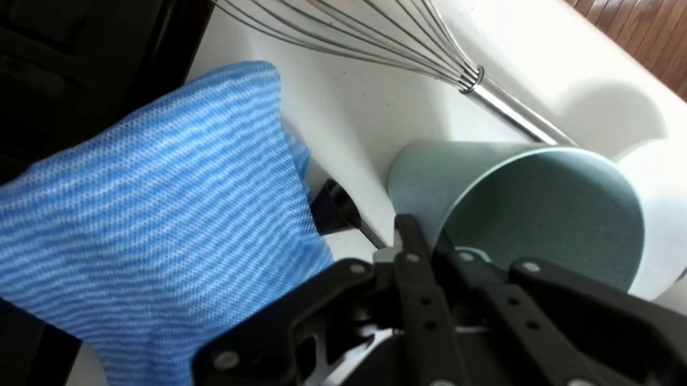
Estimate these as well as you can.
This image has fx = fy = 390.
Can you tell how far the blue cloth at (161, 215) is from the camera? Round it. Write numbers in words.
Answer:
Seventeen centimetres.
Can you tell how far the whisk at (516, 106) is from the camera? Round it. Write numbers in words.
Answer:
Twenty-five centimetres.
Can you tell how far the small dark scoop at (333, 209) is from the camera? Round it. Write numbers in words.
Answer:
Twenty-three centimetres.
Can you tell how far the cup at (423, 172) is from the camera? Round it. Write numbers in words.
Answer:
Twenty-one centimetres.
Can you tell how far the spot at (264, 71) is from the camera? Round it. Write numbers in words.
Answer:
Nineteen centimetres.
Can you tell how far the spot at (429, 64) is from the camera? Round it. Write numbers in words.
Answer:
Twenty-five centimetres.
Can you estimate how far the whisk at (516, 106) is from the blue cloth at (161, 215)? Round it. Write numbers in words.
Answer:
Twenty-one centimetres.
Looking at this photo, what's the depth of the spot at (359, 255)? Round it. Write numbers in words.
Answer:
Twenty-seven centimetres.
